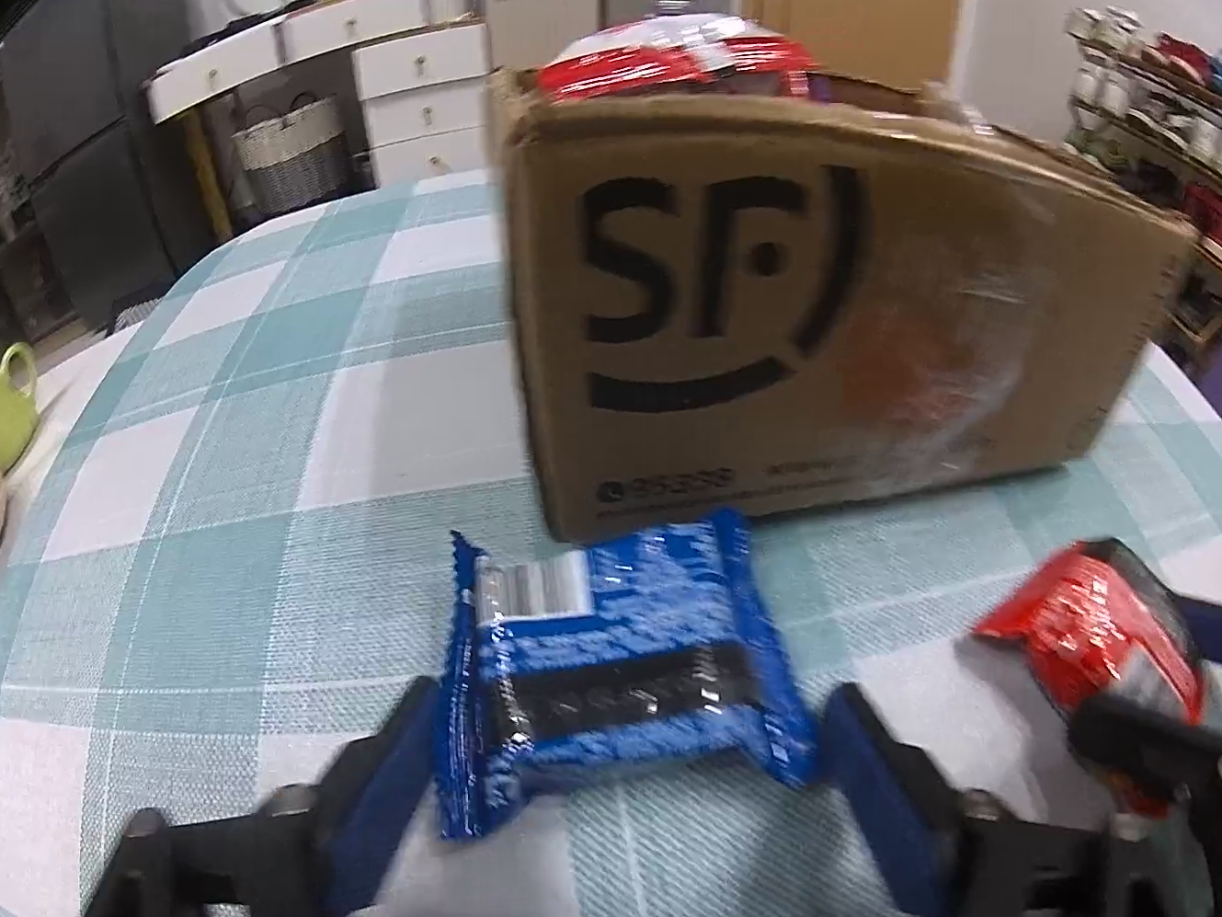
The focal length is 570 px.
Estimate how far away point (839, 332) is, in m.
0.131
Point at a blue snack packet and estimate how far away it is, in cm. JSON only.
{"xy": [613, 659], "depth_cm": 13.2}
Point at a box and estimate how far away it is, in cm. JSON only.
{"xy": [771, 305], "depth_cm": 12.2}
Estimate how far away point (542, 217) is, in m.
0.096
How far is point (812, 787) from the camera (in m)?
0.145
